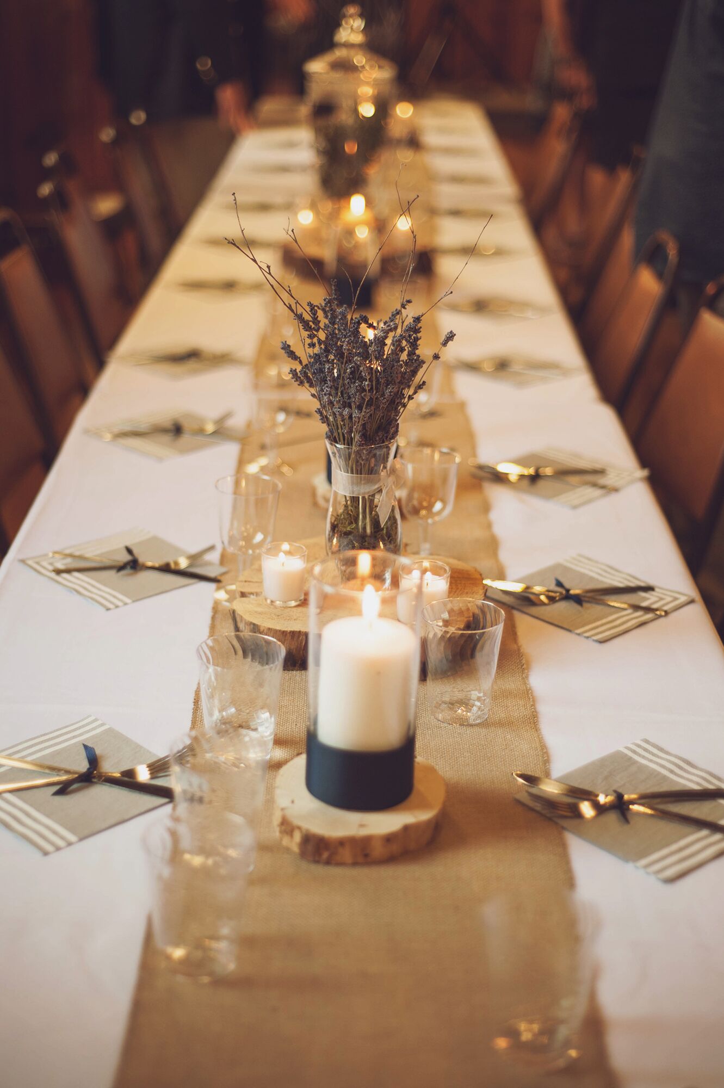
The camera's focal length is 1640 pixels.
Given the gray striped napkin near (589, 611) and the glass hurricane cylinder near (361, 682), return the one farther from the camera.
the gray striped napkin
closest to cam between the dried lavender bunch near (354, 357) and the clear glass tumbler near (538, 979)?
the clear glass tumbler
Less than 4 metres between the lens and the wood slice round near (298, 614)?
yes
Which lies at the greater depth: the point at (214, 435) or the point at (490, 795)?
the point at (214, 435)
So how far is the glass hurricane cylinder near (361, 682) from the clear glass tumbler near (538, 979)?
0.26 metres
